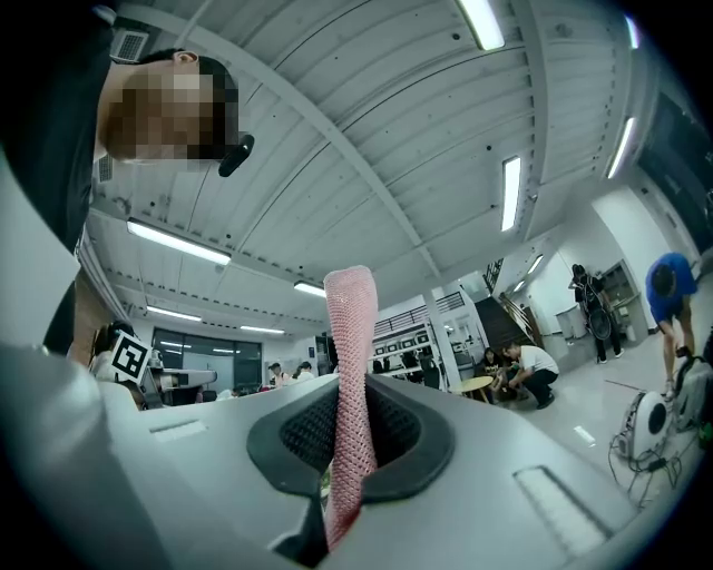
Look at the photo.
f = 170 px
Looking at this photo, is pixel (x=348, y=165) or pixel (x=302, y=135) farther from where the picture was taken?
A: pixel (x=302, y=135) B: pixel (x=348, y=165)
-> B
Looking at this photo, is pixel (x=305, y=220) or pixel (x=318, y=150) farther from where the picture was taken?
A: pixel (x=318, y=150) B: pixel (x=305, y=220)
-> B
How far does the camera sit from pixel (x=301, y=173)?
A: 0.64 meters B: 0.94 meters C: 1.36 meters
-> C
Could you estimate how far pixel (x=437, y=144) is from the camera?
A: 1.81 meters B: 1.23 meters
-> B
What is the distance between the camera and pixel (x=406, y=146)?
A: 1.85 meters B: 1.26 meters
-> B
